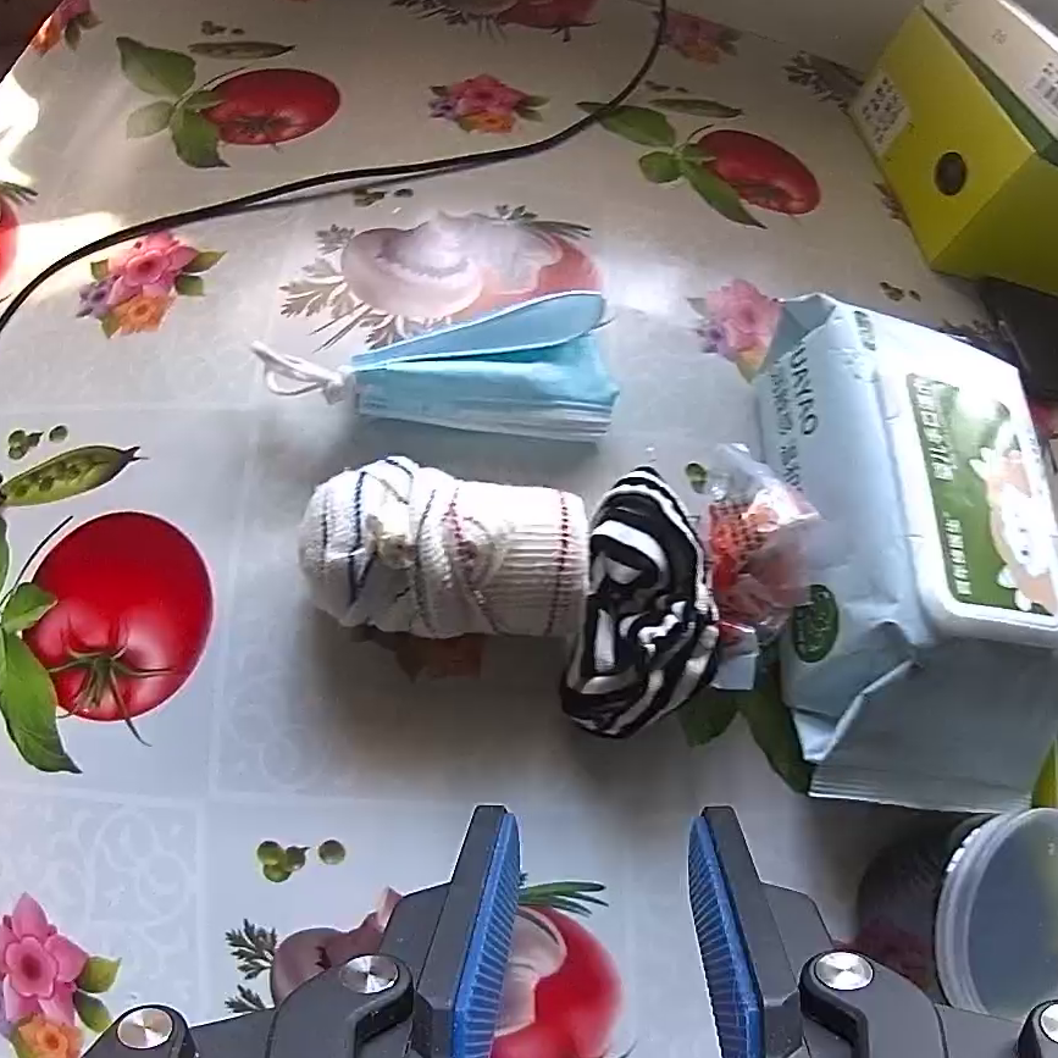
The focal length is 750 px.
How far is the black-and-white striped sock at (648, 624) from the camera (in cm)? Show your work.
Real size ~ 7.3 cm
Endpoints: (627, 739), (673, 489)
Apparent size = sqrt((673 - 627)**2 + (739 - 489)**2) = 254 px
Depth = focal length * real size / apparent size = 750 * 7.3 / 254 = 21.6 cm
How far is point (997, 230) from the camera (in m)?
0.306
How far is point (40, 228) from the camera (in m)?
0.213
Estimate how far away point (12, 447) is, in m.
0.200
